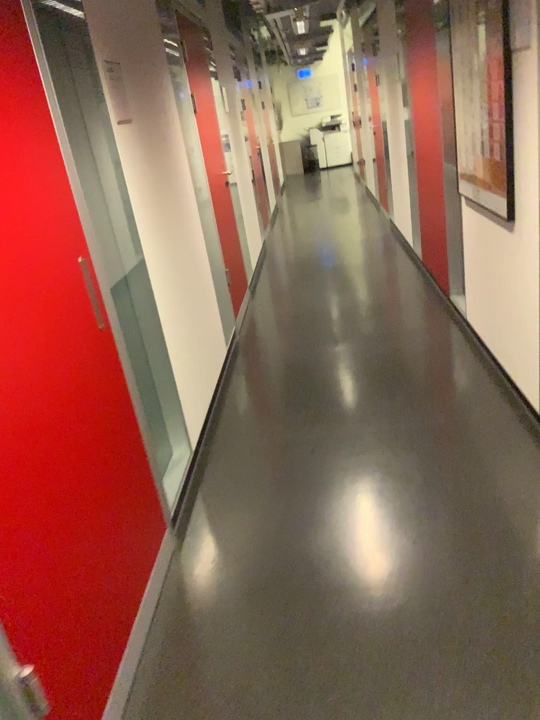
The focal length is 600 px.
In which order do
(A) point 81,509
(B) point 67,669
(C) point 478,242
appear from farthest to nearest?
(C) point 478,242, (A) point 81,509, (B) point 67,669

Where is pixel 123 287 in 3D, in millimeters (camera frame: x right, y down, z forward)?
(-568, -256, 2350)

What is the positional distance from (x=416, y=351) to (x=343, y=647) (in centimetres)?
216

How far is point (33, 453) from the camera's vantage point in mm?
1354

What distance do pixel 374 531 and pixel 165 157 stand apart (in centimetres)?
191

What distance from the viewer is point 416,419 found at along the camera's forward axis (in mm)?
2830

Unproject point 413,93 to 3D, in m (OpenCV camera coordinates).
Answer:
(1.03, -1.85, 4.27)

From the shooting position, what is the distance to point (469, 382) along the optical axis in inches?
122

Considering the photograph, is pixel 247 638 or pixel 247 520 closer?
pixel 247 638

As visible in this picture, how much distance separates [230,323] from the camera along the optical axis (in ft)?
14.3

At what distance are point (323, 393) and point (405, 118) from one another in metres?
2.65

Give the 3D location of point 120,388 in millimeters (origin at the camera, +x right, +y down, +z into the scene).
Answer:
(-482, 117, 1957)

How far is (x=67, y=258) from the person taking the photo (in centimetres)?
165

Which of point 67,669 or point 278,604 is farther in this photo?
point 278,604

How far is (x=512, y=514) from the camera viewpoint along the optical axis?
2.12m

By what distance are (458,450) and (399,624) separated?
37.7 inches

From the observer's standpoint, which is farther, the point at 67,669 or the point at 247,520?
the point at 247,520

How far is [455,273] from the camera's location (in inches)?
156

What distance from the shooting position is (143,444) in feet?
7.60

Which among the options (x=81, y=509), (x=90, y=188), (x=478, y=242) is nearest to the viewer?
(x=81, y=509)

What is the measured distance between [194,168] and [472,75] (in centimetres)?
166

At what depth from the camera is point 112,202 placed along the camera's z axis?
227 centimetres

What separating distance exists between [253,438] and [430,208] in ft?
7.68
